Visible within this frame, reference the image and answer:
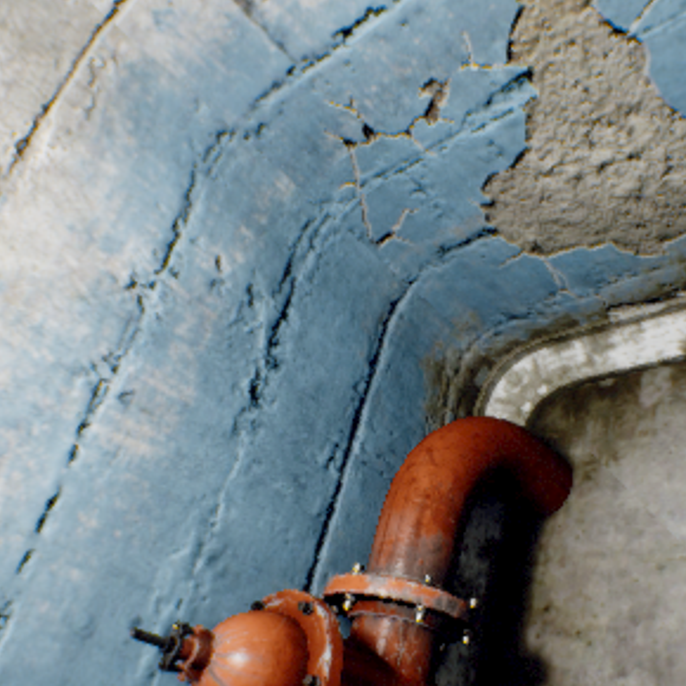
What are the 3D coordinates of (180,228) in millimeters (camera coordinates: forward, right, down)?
(1864, -364, -249)

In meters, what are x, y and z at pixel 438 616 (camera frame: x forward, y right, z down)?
(1.63, 0.22, 0.62)

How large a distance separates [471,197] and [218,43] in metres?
0.69

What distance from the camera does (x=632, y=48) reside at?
60.7 inches

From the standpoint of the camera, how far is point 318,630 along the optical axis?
4.70 feet

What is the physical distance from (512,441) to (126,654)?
1.11 meters

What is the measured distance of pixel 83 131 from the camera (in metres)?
1.77

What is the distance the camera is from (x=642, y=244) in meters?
1.95

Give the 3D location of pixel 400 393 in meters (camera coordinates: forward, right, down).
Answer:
(2.23, 0.18, 0.16)

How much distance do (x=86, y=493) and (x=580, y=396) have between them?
1.52 meters

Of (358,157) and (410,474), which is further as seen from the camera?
(358,157)

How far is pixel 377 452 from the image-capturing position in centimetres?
210

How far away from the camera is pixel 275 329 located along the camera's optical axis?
1.97 m

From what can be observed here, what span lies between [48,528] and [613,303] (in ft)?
5.20

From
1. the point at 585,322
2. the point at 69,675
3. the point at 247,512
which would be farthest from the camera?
the point at 585,322

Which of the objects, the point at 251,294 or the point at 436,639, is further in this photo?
the point at 251,294

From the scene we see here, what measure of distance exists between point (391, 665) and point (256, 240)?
1.10 meters

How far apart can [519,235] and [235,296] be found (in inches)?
30.2

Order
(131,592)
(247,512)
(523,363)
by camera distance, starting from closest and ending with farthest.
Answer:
(131,592)
(247,512)
(523,363)

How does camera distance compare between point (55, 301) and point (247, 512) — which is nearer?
point (55, 301)

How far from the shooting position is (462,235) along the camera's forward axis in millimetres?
2120

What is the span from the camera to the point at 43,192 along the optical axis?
167 centimetres

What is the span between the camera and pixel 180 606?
1.61m
